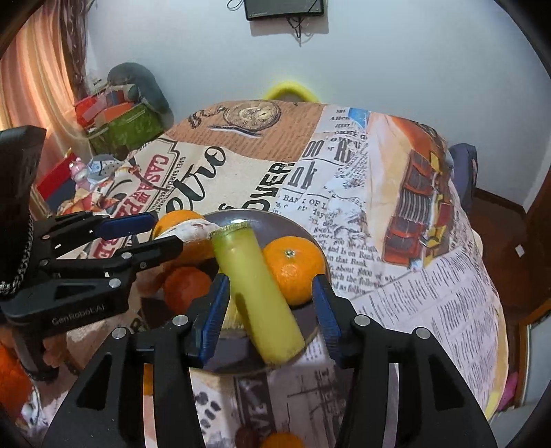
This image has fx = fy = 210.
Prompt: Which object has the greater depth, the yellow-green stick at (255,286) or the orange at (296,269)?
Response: Out of the yellow-green stick at (255,286) and the orange at (296,269), the one further from the camera is the orange.

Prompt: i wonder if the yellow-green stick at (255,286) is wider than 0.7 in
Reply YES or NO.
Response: YES.

